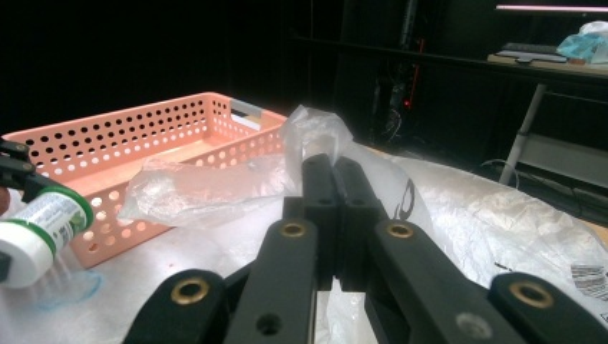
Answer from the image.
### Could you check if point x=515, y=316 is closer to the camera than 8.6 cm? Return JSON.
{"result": true}

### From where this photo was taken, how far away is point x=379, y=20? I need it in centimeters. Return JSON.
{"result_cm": 162.0}

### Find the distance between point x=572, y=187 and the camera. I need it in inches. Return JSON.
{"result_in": 55.3}

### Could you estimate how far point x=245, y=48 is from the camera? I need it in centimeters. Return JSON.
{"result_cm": 155.0}

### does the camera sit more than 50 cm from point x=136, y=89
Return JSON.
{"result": true}

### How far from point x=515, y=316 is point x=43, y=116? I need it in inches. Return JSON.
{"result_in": 50.5}

